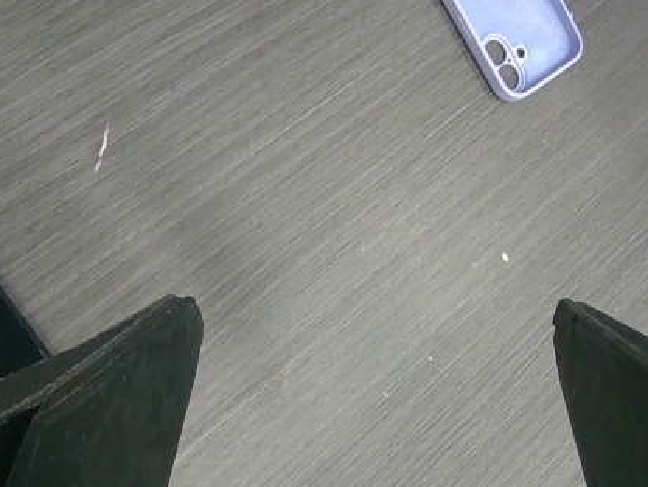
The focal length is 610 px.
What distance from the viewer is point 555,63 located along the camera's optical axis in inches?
15.27

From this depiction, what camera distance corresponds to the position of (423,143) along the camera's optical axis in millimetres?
364

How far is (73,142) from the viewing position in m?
0.313

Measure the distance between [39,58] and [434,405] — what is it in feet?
0.924

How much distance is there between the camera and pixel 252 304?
0.335 m

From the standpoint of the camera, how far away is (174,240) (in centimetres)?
32.5

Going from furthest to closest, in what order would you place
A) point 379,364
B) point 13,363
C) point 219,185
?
point 379,364
point 219,185
point 13,363

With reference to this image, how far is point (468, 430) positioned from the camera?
369 mm

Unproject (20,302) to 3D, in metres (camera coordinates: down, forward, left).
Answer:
(0.028, 0.305, 0.143)

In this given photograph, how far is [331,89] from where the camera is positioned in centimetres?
34.9

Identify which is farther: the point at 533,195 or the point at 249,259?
the point at 533,195

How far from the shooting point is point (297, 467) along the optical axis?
1.115 feet

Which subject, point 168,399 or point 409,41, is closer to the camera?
point 168,399

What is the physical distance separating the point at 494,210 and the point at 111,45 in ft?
0.774

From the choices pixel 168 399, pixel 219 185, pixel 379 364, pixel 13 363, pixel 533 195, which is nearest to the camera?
pixel 168 399

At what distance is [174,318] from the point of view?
0.135m

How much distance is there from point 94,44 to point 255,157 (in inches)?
3.80

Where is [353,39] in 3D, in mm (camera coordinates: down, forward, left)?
(-118, 353, -17)

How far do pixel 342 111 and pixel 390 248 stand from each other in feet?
0.275

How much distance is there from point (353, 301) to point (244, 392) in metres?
0.077

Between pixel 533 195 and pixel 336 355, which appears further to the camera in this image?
pixel 533 195

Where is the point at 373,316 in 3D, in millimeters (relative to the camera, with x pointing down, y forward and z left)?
(42, 353, -29)

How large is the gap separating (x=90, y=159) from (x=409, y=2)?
0.202 meters
